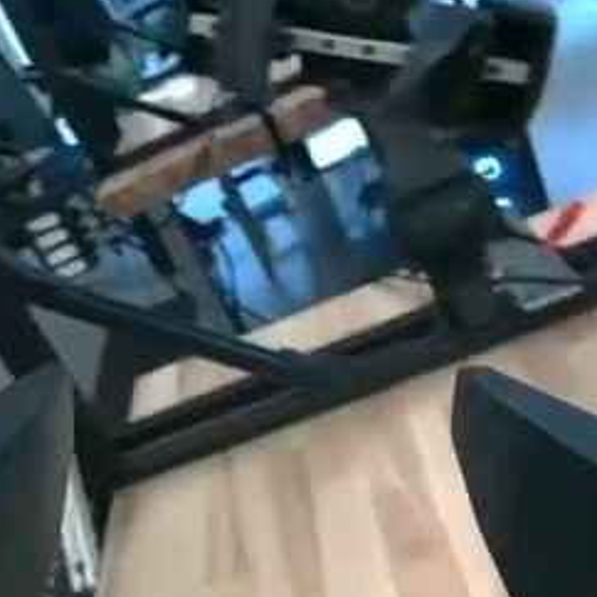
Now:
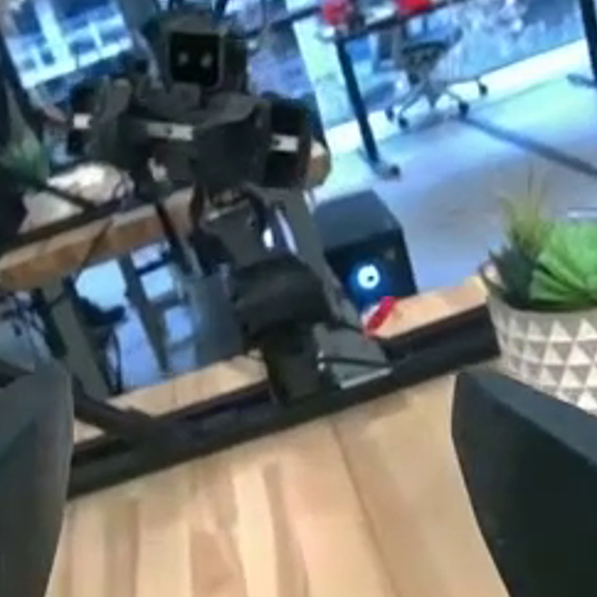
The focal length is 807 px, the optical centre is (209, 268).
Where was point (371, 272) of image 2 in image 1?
[490, 164]
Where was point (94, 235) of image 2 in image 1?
[198, 152]
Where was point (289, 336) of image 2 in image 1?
[463, 258]
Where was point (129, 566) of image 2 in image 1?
[307, 527]
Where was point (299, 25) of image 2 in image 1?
out of view
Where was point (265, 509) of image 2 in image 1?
[456, 457]
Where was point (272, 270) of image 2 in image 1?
[449, 189]
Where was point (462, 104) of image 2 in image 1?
out of view
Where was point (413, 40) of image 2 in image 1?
out of view
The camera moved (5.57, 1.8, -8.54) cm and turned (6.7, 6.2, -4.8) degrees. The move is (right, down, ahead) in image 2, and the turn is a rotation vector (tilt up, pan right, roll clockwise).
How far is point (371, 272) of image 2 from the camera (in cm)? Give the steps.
Match in image 1: (490, 164)
Lens distortion: small
Corrected for the turn = (490, 164) rotated by (-6.7, -6.2, 4.8) degrees = (397, 280)
Disparity in x = 397 - 371 = 26 px
Pixels from centre = 397 - 209 = 188 px
Depth = (focal length * move right - pixels from centre * move ahead) / disparity = (807 * 5.57 - 188 * (-8.54)) / 26 = (4494.99 - (-1605.52)) / 26 = 6100.51 / 26 = 234.6 cm
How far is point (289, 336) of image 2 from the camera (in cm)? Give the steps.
Match in image 1: (463, 258)
Lens distortion: small
Corrected for the turn = (463, 258) rotated by (-6.7, -6.2, 4.8) degrees = (367, 369)
Disparity in x = 367 - 289 = 78 px
Pixels from centre = 367 - 209 = 158 px
Depth = (focal length * move right - pixels from centre * move ahead) / disparity = (807 * 5.57 - 158 * (-8.54)) / 78 = (4494.99 - (-1349.32)) / 78 = 5844.31 / 78 = 74.9 cm
